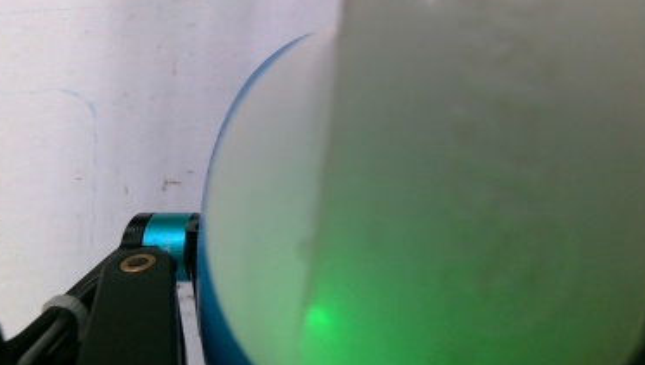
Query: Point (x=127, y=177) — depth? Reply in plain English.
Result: The depth is 29.1 cm.
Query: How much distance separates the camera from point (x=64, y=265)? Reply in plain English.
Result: 27.8 cm from the camera.
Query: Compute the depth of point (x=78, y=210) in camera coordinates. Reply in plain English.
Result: Somewhere near 28.6 cm.
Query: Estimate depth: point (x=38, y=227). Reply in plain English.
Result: It's about 28.2 cm away.
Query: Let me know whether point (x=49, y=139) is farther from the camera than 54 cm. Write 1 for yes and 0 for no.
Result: 0
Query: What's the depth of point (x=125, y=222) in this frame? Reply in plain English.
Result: The depth is 28.5 cm.
